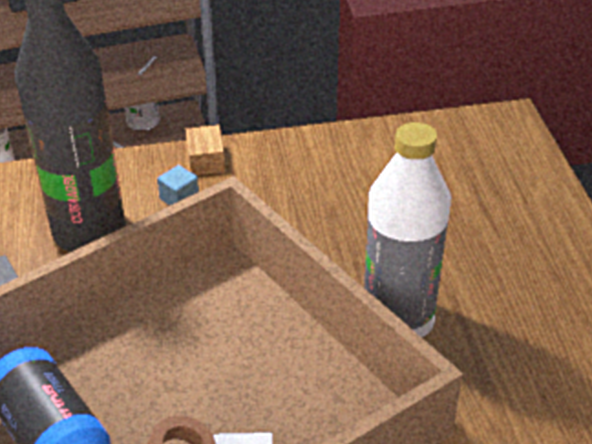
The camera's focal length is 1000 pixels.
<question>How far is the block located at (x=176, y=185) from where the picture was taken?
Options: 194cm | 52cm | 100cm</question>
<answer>100cm</answer>
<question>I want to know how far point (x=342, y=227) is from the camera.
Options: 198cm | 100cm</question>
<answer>100cm</answer>
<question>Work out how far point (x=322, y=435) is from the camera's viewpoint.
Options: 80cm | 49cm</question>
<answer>80cm</answer>
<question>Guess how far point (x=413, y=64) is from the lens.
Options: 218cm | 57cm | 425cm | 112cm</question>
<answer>218cm</answer>
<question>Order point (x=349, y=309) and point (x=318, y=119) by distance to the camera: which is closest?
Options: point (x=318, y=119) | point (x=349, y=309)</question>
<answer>point (x=349, y=309)</answer>
